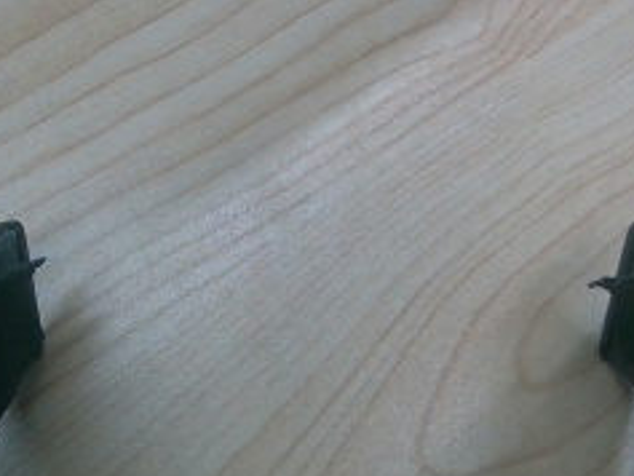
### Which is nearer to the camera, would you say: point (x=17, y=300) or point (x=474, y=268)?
The closer one is point (x=17, y=300).

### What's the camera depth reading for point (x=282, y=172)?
About 109 mm from the camera.

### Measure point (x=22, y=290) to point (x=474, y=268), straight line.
Around 74 mm, point to point.

